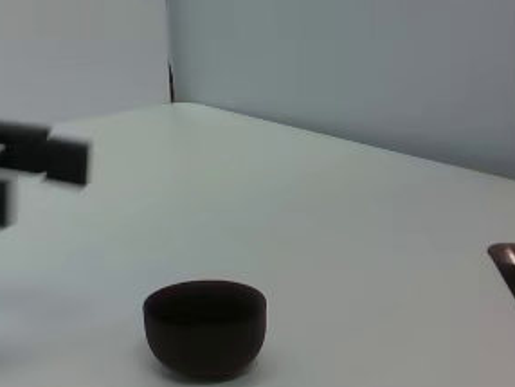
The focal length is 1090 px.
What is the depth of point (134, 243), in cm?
62.1
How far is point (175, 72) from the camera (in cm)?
102.5
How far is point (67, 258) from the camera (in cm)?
60.3
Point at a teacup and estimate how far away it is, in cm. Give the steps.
Position in the image: (207, 324)
Edge pixels: (144, 332), (265, 332)
Apparent size = 265 − 144 = 121 px
True size ≈ 4.9 cm
Depth = focal length × true size ÷ apparent size = 1090 × 4.9 ÷ 121 = 44.1 cm
